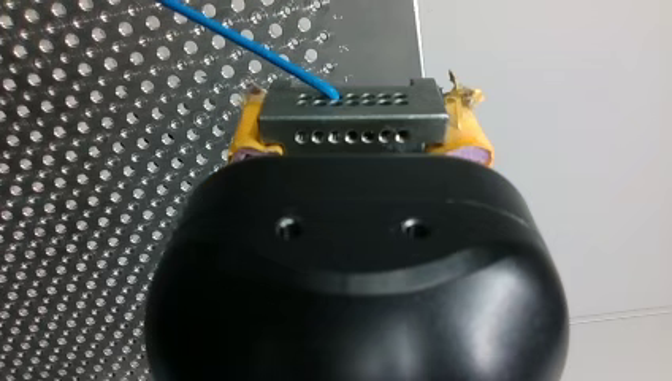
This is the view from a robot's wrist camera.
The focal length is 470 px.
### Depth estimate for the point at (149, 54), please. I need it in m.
Roughly 0.333 meters from the viewpoint.

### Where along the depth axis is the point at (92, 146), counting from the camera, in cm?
It's roughly 37.0 centimeters from the lens.

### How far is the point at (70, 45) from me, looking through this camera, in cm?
Looks like 33.3 centimeters.

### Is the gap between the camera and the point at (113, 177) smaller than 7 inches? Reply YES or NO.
NO

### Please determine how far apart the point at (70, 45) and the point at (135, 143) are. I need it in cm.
8.0 centimeters or so.

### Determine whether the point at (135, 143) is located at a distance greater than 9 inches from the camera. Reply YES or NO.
YES

